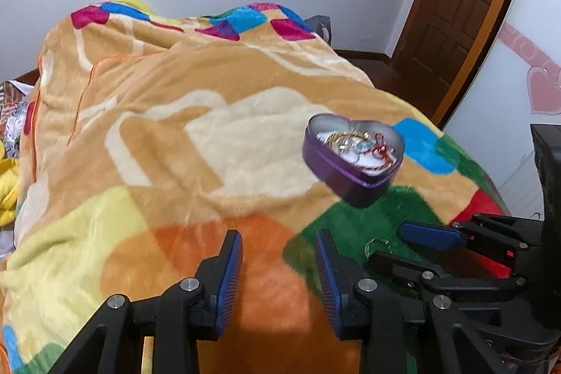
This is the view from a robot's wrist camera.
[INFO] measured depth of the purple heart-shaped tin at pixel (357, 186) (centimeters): 20
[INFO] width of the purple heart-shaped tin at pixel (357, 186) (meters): 0.09
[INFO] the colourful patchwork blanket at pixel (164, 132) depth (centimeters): 23
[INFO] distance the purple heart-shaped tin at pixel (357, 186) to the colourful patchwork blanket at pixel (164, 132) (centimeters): 19
